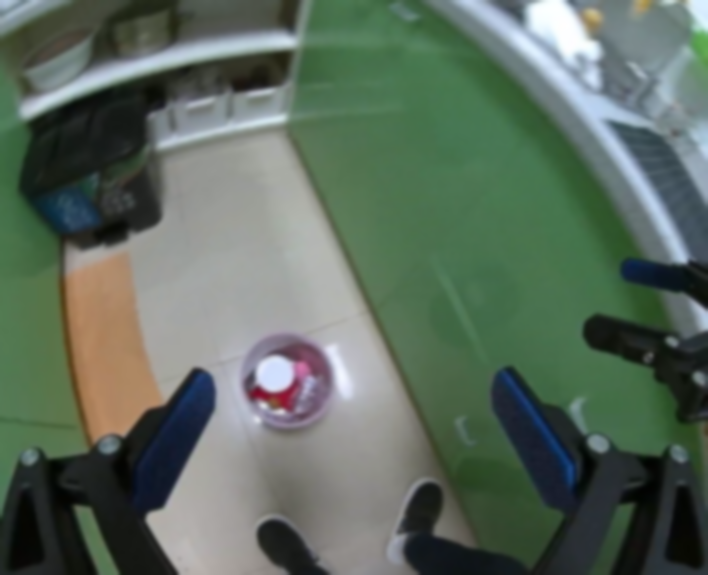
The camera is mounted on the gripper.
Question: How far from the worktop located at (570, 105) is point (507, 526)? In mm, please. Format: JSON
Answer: {"value_mm": 888}

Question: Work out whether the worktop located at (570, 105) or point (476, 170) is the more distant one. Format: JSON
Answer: {"value": "point (476, 170)"}

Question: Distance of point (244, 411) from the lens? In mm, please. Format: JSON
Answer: {"value_mm": 815}

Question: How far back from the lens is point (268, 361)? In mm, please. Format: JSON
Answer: {"value_mm": 836}

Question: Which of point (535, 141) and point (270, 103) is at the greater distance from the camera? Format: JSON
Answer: {"value": "point (270, 103)"}

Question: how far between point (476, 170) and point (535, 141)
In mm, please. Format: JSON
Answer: {"value_mm": 122}

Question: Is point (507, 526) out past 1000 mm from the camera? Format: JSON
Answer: {"value": false}

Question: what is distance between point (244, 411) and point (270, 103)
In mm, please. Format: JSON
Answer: {"value_mm": 1004}

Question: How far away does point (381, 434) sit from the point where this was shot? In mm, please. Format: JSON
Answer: {"value_mm": 874}

